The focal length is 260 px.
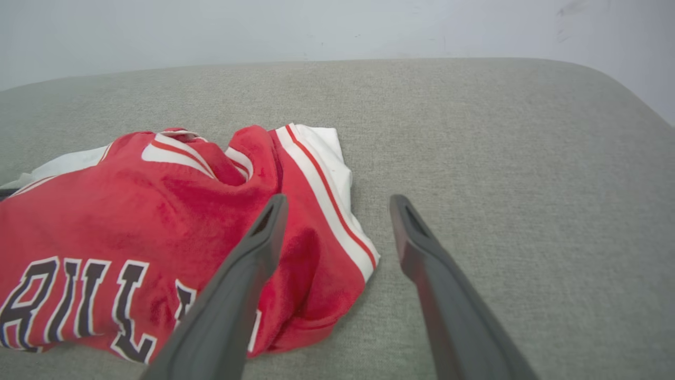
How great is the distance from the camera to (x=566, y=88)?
0.280 metres

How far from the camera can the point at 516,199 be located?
18.2 cm

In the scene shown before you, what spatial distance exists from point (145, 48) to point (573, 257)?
0.775 metres

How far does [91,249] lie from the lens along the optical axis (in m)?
0.128

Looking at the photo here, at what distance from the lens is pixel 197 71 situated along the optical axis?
1.244 ft

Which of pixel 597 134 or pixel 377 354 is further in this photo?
pixel 597 134

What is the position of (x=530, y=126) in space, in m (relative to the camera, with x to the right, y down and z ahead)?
(0.179, -0.056, 0.233)

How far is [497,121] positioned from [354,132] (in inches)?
5.36

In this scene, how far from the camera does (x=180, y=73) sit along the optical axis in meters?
0.378

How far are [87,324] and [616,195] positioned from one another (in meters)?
0.343

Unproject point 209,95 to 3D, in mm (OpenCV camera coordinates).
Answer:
(-154, -111, 307)

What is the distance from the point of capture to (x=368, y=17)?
18.28 inches

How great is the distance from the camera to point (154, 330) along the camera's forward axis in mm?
128

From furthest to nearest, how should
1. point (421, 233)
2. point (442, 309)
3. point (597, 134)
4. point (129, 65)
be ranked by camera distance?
point (129, 65)
point (597, 134)
point (421, 233)
point (442, 309)

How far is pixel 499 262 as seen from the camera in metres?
0.155

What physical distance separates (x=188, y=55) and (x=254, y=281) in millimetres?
644

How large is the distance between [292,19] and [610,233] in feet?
1.771

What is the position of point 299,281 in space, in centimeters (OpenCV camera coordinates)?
(-1.9, 4.7, 12.9)

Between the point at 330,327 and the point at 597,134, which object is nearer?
the point at 330,327

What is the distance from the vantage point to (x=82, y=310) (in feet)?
0.399

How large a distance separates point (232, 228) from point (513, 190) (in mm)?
194

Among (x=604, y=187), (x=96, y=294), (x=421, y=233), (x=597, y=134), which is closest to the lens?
(x=421, y=233)

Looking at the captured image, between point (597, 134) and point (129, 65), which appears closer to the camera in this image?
point (597, 134)
